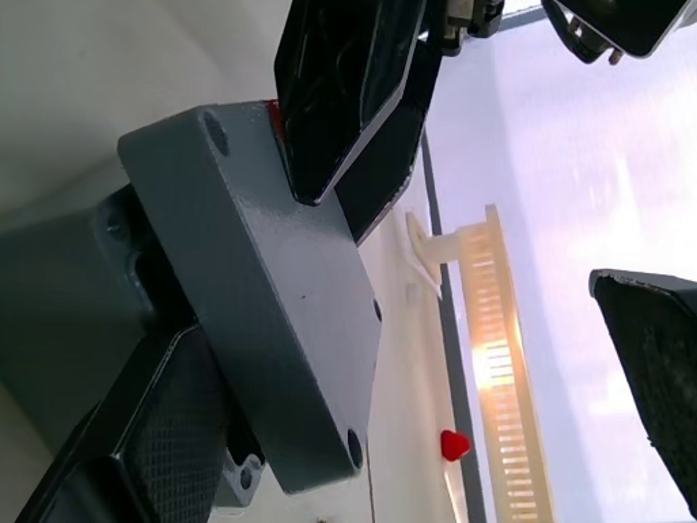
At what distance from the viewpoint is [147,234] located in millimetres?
90

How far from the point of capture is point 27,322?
93mm

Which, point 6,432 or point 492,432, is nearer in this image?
point 6,432

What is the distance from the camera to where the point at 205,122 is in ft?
0.257

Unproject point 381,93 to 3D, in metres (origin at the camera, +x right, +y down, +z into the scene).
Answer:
(0.007, -0.033, 0.104)

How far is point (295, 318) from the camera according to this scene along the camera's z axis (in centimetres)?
8.7

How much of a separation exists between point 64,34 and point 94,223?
3.17 inches

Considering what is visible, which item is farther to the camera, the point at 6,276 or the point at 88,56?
the point at 88,56

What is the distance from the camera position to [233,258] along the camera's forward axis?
0.082 m

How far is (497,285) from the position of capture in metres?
0.516

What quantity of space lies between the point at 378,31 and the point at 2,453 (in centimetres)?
10.8

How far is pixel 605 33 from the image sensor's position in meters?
0.148

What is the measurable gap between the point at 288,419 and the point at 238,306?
0.022 meters

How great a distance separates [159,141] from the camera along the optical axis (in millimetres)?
77

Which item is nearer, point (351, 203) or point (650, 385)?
point (650, 385)

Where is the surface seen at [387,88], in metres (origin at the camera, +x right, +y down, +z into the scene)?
(0.008, -0.034, 0.105)

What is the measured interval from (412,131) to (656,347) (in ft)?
0.338

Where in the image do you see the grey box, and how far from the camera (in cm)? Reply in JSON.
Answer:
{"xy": [23, 287], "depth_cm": 9.0}
